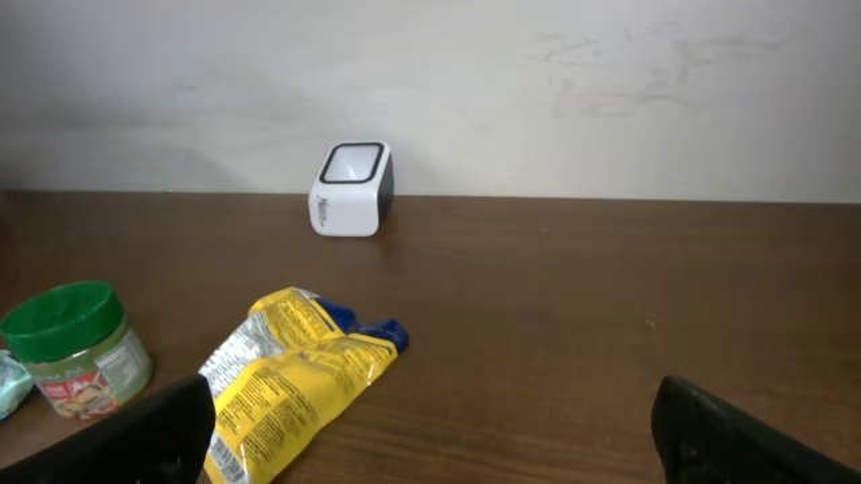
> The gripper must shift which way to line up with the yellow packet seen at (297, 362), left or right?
left
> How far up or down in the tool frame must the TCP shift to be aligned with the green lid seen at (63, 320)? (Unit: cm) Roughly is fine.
11 cm down
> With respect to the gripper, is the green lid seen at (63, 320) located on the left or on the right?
left
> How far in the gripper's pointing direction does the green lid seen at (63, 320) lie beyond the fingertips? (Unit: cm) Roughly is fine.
about 18 cm
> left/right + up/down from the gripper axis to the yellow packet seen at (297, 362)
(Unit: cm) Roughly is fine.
10 cm to the left, 14 cm down
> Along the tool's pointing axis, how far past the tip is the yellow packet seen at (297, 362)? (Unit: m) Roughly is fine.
about 0.18 m
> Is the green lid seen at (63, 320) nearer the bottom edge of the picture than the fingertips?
no
